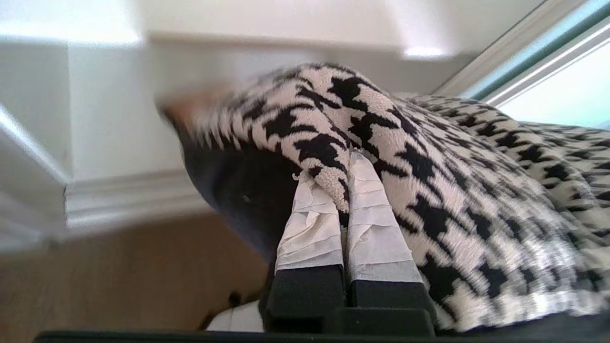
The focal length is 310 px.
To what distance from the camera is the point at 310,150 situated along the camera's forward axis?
0.119m

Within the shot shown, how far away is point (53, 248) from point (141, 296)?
0.199 m

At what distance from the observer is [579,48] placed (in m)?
0.424

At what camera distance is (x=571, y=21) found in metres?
0.410

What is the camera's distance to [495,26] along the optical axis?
47.7 cm

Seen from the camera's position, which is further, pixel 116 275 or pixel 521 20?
pixel 116 275

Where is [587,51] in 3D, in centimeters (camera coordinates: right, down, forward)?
(38.1, -16.8, 41.7)

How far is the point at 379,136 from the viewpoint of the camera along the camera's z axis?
12.8 cm

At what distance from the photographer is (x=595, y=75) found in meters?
0.450

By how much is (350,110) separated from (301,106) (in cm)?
2.2

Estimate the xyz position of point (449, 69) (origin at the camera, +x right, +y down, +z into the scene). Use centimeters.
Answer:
(26.8, -19.7, 57.5)

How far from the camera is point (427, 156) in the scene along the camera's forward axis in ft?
0.408

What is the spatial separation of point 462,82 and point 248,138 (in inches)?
21.13

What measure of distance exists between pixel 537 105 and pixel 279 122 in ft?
1.829

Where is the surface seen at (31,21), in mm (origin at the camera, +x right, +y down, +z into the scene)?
(-264, -148, 297)

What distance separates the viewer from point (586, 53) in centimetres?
41.9

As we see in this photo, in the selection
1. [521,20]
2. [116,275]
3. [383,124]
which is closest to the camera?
[383,124]

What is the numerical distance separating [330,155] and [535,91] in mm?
532

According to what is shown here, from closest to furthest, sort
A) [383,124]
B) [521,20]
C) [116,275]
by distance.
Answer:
[383,124]
[521,20]
[116,275]

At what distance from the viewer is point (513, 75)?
496mm

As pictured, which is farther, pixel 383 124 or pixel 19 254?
pixel 19 254
